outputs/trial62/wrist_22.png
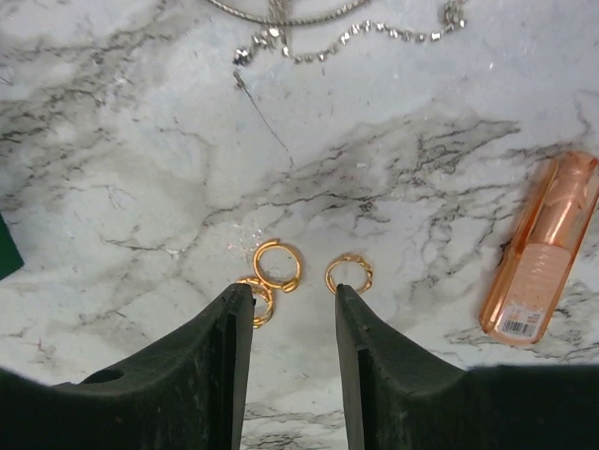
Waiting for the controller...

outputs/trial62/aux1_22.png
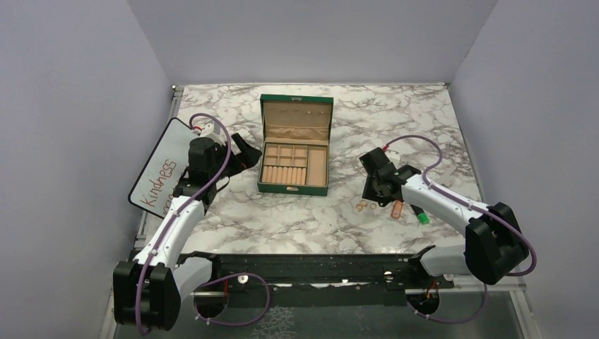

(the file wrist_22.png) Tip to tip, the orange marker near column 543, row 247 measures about 8.4 centimeters.
